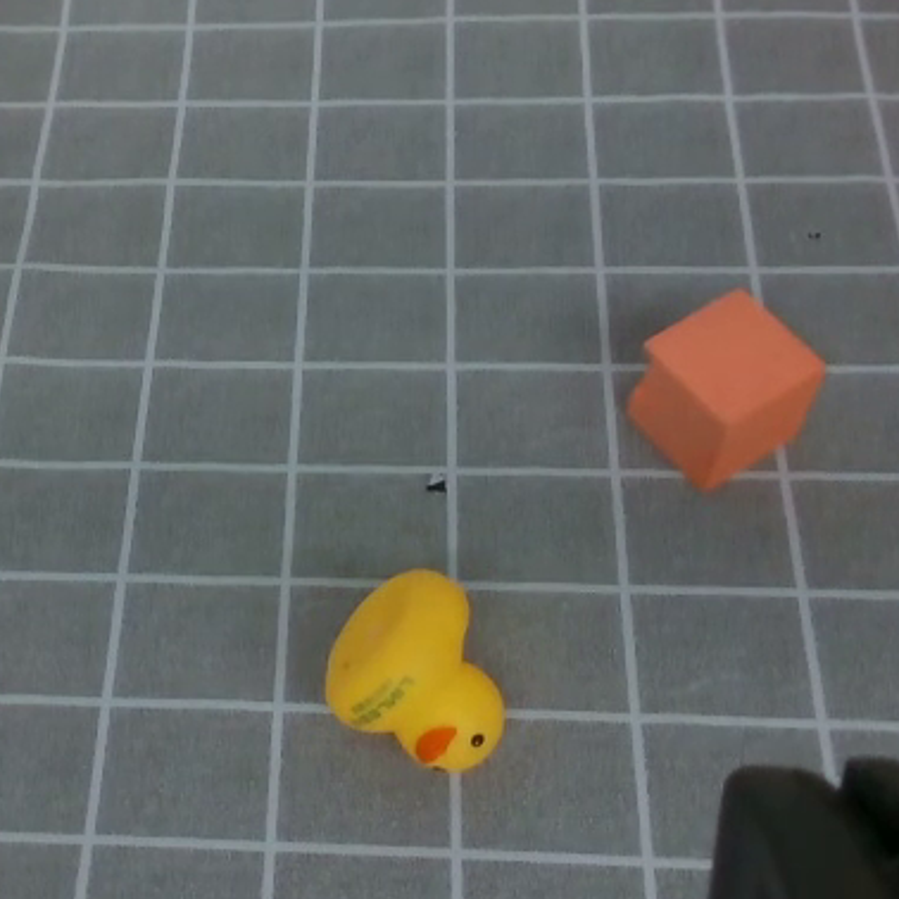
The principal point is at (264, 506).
(1) With the camera at the origin and axes x right, y down, z forward, what are the coordinates of the yellow duck in cm?
Solution: (3.9, 4.2, 36.7)
